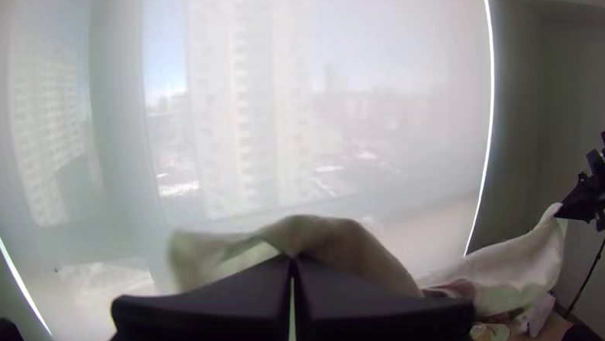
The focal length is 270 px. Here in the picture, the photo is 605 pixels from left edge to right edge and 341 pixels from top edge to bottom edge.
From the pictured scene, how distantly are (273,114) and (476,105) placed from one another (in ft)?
2.734

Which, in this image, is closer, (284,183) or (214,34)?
(214,34)

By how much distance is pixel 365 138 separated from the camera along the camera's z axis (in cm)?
72.8

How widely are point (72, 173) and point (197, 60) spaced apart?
40.7 cm

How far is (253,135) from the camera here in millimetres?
614

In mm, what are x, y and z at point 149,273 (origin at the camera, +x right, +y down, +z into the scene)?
(-418, 276, 597)

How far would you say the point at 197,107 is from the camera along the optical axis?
54.9cm

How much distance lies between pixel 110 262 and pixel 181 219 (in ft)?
0.838

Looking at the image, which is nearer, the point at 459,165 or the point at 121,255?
the point at 121,255

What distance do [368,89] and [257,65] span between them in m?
0.308

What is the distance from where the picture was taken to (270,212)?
68.5 cm

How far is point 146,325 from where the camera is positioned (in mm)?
35

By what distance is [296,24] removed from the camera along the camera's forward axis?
0.574 meters

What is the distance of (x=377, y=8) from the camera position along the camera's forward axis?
0.634m

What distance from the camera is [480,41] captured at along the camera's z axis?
822 millimetres

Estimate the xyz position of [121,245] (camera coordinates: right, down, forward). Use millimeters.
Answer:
(-467, 186, 550)

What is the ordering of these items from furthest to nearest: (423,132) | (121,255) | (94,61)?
(423,132), (121,255), (94,61)

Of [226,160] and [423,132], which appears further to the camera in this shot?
[423,132]

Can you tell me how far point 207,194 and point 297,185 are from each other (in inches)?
9.03

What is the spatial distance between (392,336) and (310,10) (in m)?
0.686

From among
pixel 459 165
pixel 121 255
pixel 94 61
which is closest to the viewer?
pixel 94 61

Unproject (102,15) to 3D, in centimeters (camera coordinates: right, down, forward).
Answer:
(-44.1, -36.4, 39.3)

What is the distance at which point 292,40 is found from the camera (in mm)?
583
